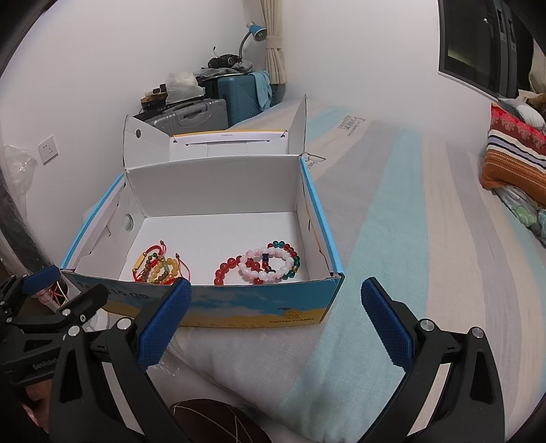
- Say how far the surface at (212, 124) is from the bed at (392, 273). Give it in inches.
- 38.5 inches
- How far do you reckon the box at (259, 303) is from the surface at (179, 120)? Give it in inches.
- 33.7 inches
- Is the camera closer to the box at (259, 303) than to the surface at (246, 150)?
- yes
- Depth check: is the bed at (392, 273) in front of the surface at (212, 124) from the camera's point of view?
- yes
